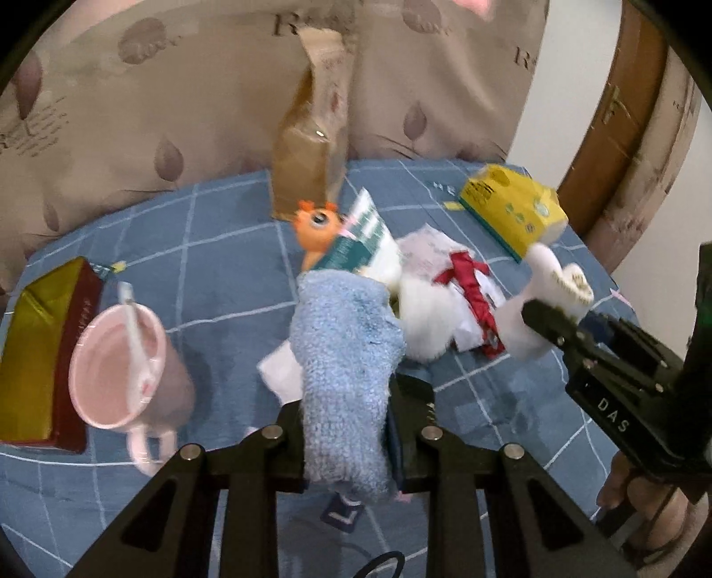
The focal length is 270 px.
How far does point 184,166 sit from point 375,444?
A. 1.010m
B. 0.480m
B.
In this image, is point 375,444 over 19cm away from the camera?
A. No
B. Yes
A.
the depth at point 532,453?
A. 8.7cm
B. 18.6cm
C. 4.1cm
B.
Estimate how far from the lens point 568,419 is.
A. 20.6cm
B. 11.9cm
A.
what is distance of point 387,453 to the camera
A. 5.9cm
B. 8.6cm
B.
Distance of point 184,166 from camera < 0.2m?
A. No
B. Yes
A.
